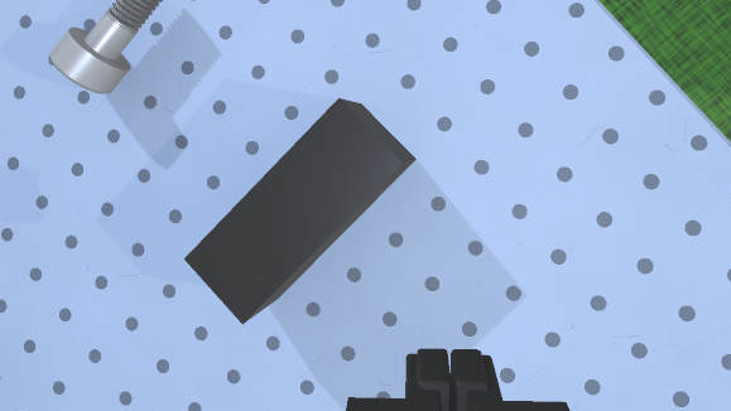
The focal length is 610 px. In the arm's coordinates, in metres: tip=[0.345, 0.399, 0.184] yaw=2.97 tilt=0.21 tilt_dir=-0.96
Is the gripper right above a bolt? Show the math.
Bolt: at (107, 38)
Going straight down, the gripper lands at: (472, 274)
Offset right in the image ~ -0.163 m
Offset up in the image ~ 0.102 m
Image right, in the arm's axes = (cos(yaw), sin(yaw)) = (cos(2.97), sin(2.97)) = (-0.985, 0.171)
Image up, in the arm's axes = (-sin(yaw), cos(yaw)) = (-0.171, -0.985)
Move = offset right * image right + offset up * image up = -0.163 * (-0.985, 0.171) + 0.102 * (-0.171, -0.985) = (0.143, -0.128) m
New position = tip + move = (0.345, 0.399) + (0.143, -0.128) = (0.488, 0.271) m
Length of the move = sqrt(0.143**2 + (-0.128)**2) = 0.192 m
Lined up (within 0.02 m)? 0.192 >= 0.02, so no
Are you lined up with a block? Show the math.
Block: at (299, 208)
Going straight down, the gripper lands at: (472, 274)
Offset right in the image ~ -0.066 m
Offset up in the image ~ 0.031 m
Image right, in the arm's axes = (cos(yaw), sin(yaw)) = (cos(2.97), sin(2.97)) = (-0.985, 0.171)
Image up, in the arm's axes = (-sin(yaw), cos(yaw)) = (-0.171, -0.985)
Move = offset right * image right + offset up * image up = -0.066 * (-0.985, 0.171) + 0.031 * (-0.171, -0.985) = (0.060, -0.042) m
New position = tip + move = (0.345, 0.399) + (0.060, -0.042) = (0.405, 0.357) m
Length of the move = sqrt(0.060**2 + (-0.042)**2) = 0.073 m
Lined up (within 0.02 m)? 0.073 >= 0.02, so no
